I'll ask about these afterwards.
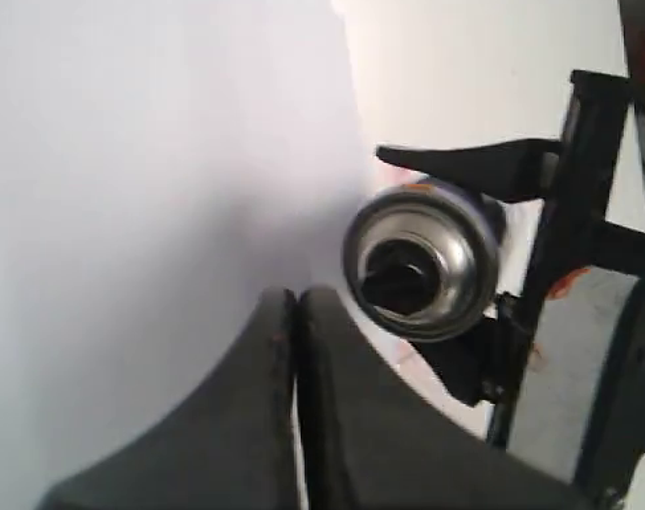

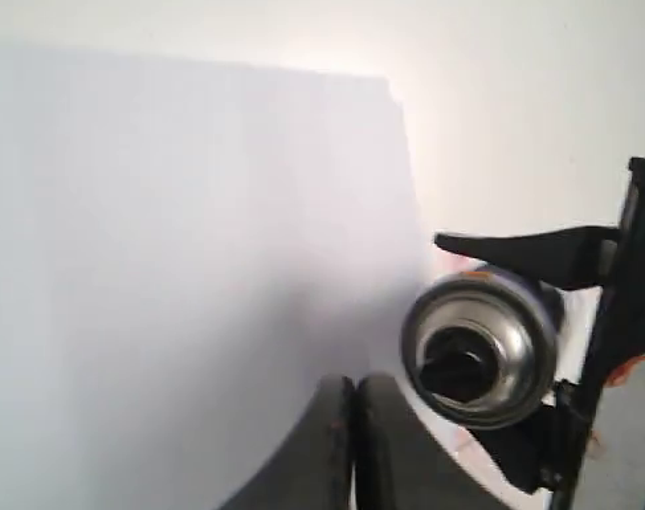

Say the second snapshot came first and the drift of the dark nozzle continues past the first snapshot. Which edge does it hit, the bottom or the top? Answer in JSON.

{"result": "the top"}

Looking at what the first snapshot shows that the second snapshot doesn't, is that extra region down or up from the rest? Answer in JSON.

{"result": "down"}

